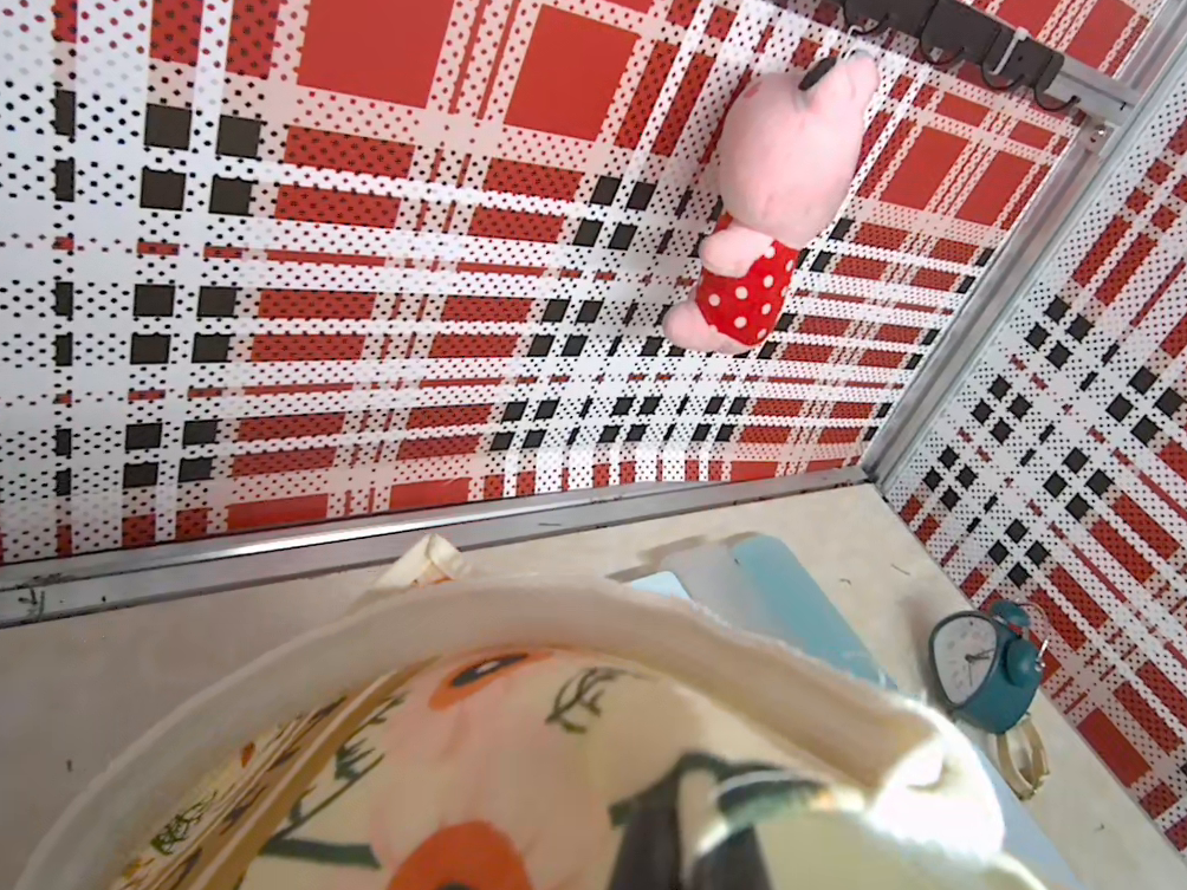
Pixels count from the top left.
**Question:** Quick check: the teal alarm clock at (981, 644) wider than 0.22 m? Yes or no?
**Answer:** no

